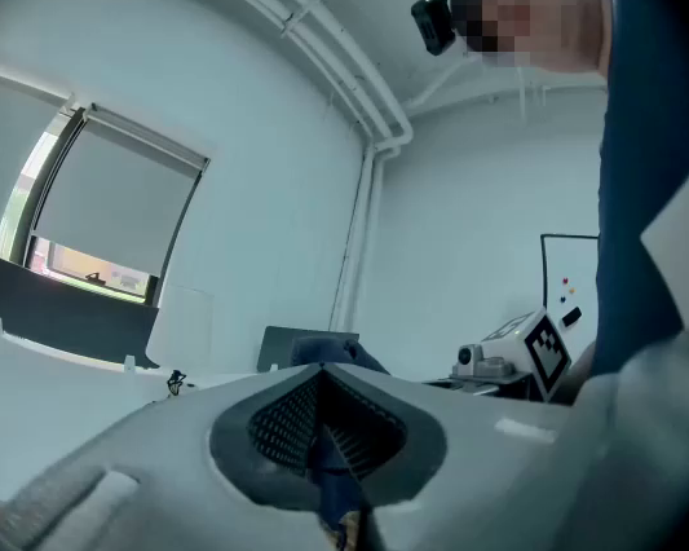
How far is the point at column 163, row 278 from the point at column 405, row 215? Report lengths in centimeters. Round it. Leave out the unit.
166

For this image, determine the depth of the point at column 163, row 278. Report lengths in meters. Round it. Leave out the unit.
0.69

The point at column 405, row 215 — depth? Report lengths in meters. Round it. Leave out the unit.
1.53

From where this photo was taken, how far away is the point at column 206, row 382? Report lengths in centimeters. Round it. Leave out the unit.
65

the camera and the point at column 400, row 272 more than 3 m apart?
no

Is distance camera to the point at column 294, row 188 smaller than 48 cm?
no

